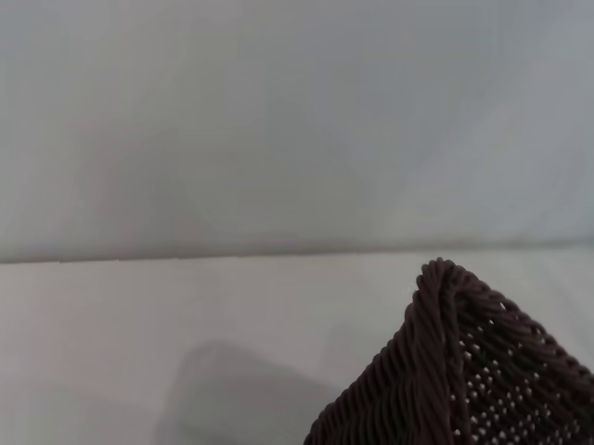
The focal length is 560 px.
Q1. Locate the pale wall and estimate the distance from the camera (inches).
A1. (278, 120), 12.6 inches

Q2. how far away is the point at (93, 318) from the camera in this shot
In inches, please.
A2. ~12.9 inches.

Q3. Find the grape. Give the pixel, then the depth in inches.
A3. No grape in this image.

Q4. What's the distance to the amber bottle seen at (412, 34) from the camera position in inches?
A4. Not found.

